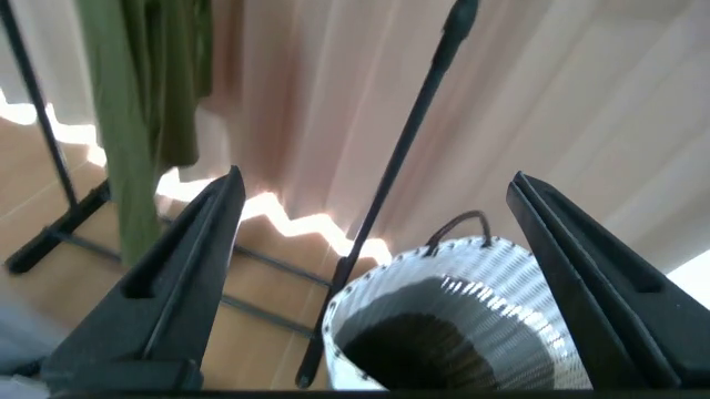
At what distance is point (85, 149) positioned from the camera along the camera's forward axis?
111.1cm

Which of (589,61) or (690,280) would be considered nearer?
(589,61)

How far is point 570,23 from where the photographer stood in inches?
24.30

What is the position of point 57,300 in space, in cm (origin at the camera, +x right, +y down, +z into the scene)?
(-69.9, 23.5, 83.8)

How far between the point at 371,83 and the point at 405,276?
1.339 ft

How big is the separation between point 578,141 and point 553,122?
7.3 cm

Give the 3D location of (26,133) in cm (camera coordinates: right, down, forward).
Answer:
(-100.8, -20.7, 109.3)

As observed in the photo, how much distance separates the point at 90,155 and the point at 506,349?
129.5 cm

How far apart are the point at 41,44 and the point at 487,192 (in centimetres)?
115.8

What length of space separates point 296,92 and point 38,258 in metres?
0.759

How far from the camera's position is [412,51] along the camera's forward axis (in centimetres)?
70.4

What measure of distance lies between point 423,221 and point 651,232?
0.553m

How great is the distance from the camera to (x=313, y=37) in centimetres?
73.1

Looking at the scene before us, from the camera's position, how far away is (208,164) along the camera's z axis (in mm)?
1065

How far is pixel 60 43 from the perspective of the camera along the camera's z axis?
87.6cm

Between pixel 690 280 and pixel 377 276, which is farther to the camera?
pixel 690 280

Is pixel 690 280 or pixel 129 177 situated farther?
pixel 690 280

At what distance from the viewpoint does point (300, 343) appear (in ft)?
3.044

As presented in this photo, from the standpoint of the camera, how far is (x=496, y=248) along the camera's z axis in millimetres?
692

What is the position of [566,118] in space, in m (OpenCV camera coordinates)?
(0.429, -0.168, 0.728)

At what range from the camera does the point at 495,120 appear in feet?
2.504
